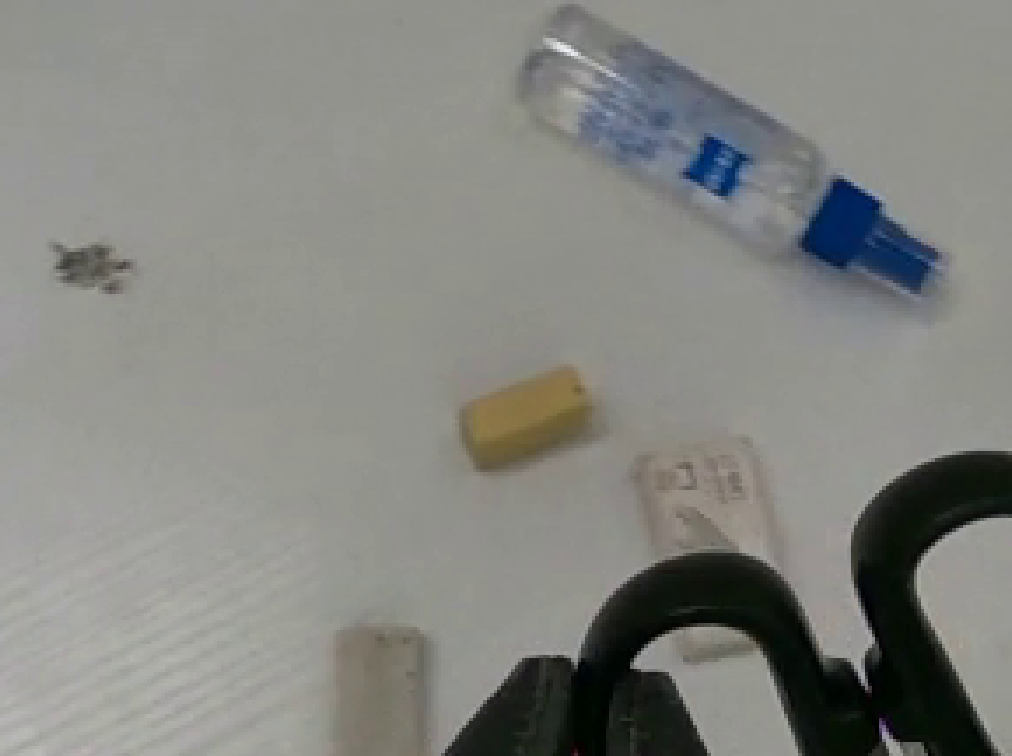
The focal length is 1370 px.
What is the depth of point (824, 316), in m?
0.40
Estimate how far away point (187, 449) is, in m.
0.36
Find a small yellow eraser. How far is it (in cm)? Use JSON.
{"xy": [520, 421], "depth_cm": 35.3}
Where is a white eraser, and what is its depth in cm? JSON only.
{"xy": [705, 502], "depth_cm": 36.0}
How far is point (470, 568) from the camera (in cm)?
36.2
